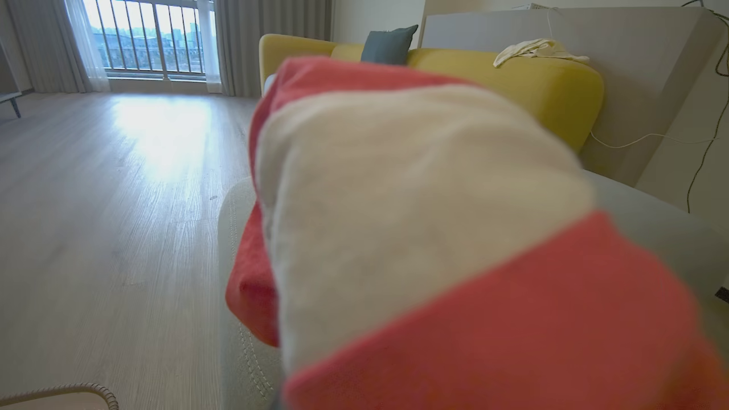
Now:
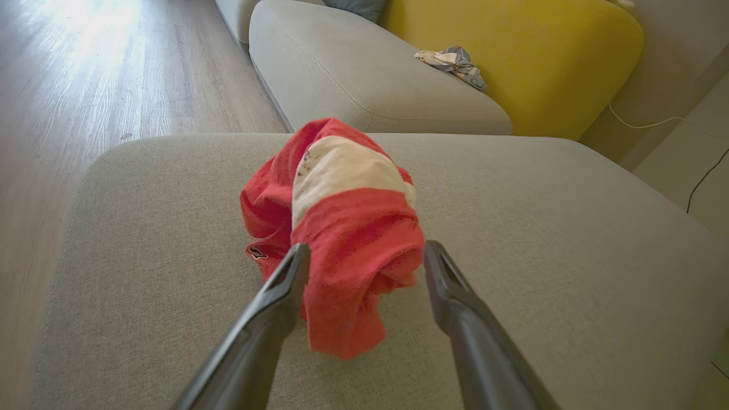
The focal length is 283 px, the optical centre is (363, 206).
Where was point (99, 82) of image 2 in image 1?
[189, 164]
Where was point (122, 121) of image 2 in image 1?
[209, 188]
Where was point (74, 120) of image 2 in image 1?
[175, 190]
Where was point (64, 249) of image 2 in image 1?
[238, 214]
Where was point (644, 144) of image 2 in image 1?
[631, 160]
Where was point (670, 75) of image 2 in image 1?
[633, 102]
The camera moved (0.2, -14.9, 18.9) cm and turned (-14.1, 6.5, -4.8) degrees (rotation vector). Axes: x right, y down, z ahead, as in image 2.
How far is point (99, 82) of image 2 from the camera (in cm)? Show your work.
Match in image 1: (189, 164)
Lens distortion: too large to triangulate
Depth by eye ≈ 104.6 cm
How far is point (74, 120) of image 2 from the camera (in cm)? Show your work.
Match in image 1: (175, 190)
Lens distortion: too large to triangulate
Depth by eye ≈ 85.8 cm
